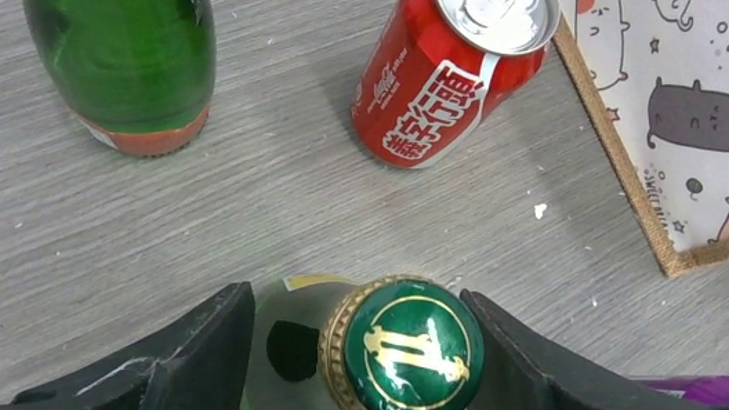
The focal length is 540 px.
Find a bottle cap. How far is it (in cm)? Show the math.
Location: (399, 344)
Endpoints: (319, 355), (482, 355)
Size in the image = 482 - 319 = 163 px
Actual size ≈ 2.8 cm
Distance from the camera = focal length · actual size / size in the image = 540 · 2.8 / 163 = 9.3 cm
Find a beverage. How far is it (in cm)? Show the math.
Location: (467, 33)
Endpoints: (399, 0), (501, 101)
Size in the image = √((501 - 399)² + (101 - 0)²) = 144 px
Actual size ≈ 5.8 cm
Distance from the camera = focal length · actual size / size in the image = 540 · 5.8 / 144 = 21.8 cm
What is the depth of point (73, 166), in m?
0.262
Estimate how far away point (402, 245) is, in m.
0.295
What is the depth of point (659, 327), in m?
0.324
